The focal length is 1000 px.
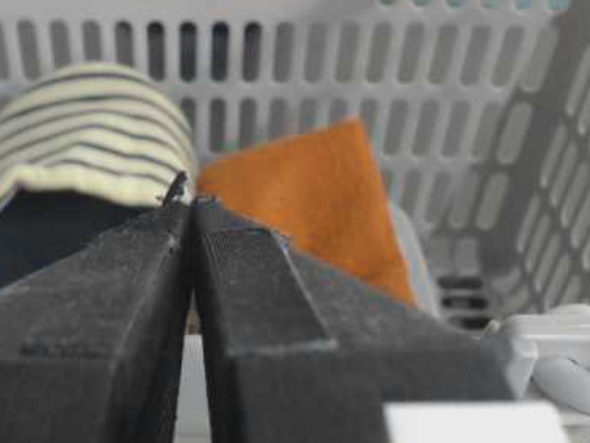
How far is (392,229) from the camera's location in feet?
1.346

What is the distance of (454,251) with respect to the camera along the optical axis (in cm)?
54.3

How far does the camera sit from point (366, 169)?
16.70 inches

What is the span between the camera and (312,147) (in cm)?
43.3

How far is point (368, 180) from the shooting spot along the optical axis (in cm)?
42.2
